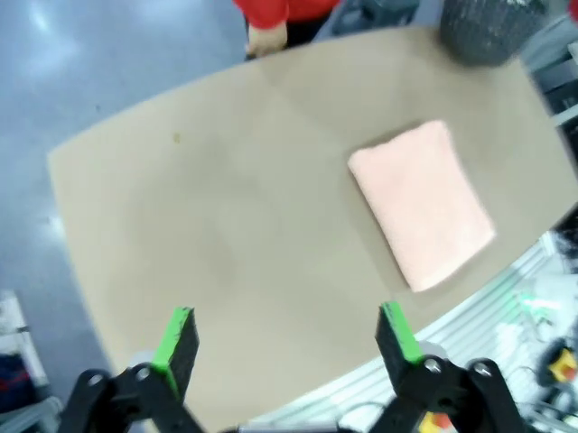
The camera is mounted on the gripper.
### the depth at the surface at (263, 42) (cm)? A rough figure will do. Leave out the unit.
63

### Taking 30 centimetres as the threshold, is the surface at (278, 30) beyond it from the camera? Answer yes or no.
Yes.

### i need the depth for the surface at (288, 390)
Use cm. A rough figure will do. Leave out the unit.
49

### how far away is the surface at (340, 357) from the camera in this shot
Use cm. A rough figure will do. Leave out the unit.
51

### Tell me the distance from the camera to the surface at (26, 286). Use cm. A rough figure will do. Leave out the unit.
124

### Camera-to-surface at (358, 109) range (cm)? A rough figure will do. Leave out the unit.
60

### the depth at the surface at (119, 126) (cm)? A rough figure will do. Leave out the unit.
53

